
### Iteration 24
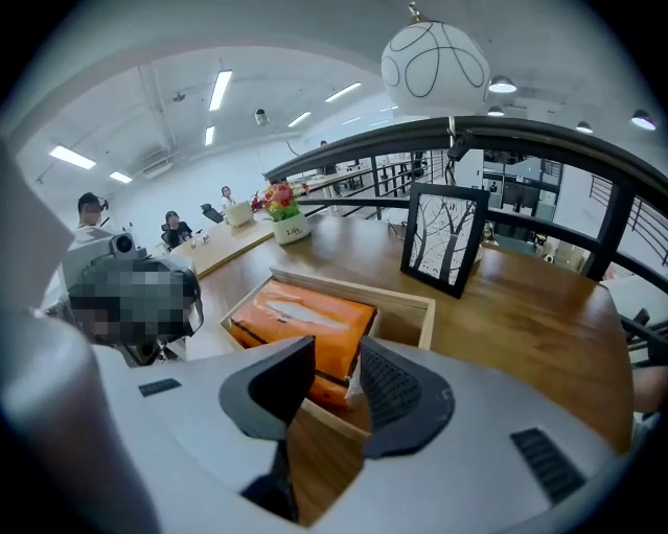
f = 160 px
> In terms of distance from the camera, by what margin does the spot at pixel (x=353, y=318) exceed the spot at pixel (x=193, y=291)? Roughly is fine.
About 55 millimetres

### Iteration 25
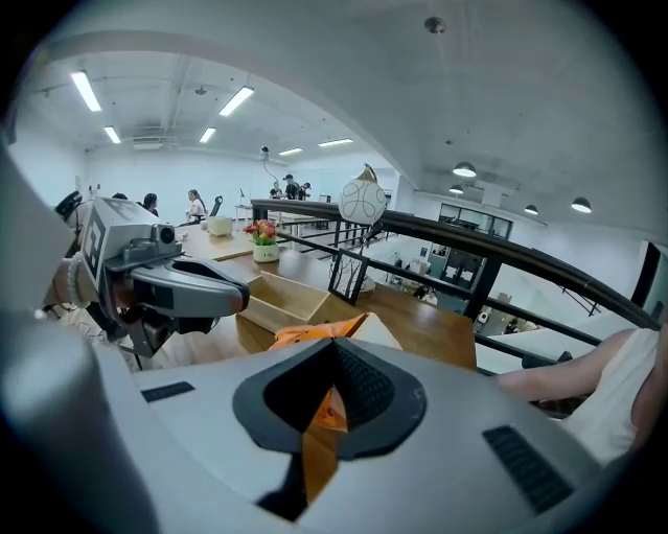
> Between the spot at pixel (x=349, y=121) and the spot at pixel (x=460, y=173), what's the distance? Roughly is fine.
About 2744 millimetres
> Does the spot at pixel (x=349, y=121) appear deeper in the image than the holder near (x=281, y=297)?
Yes
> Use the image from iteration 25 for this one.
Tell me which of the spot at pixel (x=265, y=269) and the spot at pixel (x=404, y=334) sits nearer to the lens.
The spot at pixel (x=404, y=334)
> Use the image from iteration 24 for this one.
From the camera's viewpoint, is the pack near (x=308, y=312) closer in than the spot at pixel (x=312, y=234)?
Yes
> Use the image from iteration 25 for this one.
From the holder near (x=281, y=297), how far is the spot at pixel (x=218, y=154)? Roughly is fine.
About 5928 millimetres
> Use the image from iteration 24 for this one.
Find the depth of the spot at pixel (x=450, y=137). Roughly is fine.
About 195 millimetres
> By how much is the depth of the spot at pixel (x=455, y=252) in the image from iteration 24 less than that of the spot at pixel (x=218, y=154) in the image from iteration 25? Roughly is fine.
3446 millimetres
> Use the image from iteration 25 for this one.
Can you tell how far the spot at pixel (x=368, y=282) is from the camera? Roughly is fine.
About 538 millimetres
